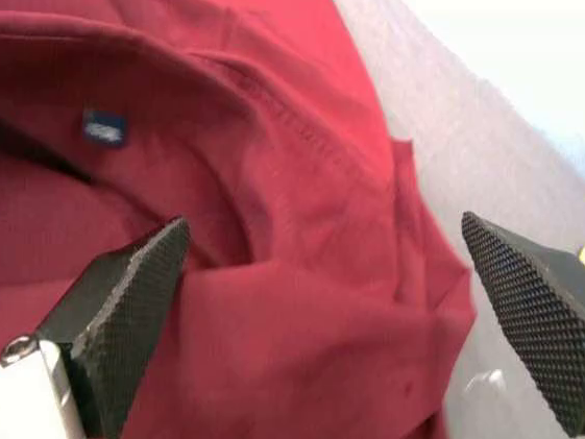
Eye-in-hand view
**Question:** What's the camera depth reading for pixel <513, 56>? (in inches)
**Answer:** 15.1

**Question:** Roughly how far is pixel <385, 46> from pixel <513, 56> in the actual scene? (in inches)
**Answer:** 6.5

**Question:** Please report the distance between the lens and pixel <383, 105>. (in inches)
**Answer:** 11.7

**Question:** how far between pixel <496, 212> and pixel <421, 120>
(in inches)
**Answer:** 3.4

